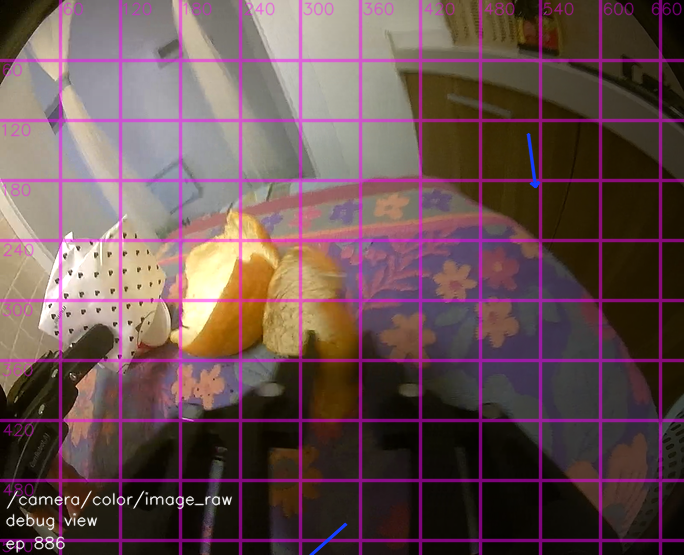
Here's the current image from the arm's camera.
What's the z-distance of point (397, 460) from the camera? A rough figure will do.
about 0.10 m
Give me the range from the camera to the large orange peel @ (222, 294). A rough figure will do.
about 0.12 m
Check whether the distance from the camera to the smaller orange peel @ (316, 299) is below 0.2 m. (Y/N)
Y
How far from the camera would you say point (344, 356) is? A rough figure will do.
about 0.11 m
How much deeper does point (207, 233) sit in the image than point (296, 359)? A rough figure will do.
about 0.19 m
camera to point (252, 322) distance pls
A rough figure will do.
about 0.13 m
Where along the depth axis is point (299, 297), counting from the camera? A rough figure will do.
about 0.12 m
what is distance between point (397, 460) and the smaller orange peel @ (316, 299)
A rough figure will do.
about 0.09 m
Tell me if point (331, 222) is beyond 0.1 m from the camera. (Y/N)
Y
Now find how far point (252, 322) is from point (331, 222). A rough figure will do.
about 0.11 m
